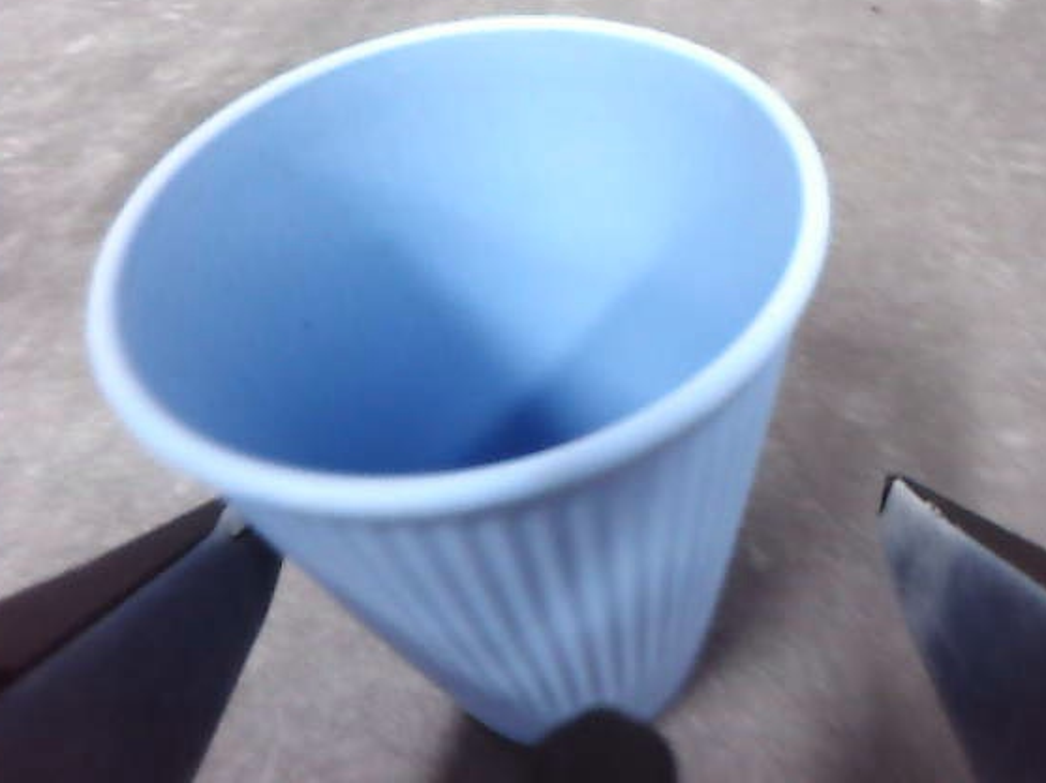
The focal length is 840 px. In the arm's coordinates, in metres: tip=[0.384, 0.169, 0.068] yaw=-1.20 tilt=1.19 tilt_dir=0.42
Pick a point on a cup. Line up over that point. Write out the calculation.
Cup: pixel (483, 427)
Where the gripper would land: (615, 650)
Offset right in the picture ≈ -0.023 m
Offset up in the picture ≈ 0.029 m
Picture right, in the arm's axes = (cos(yaw), sin(yaw)) = (cos(-1.20), sin(-1.20)) = (0.362, -0.932)
Picture up, in the arm's axes = (-sin(yaw), cos(yaw)) = (0.932, 0.362)
Move = offset right × picture right + offset up × picture up = -0.023 × (0.362, -0.932) + 0.029 × (0.932, 0.362) = (0.019, 0.032) m
New position = tip + move = (0.384, 0.169) + (0.019, 0.032) = (0.403, 0.201) m
Distance to move = √(0.019² + 0.032²) = 0.037 m
Lined up already (within 0.02 m)? 0.037 ≥ 0.02, so no
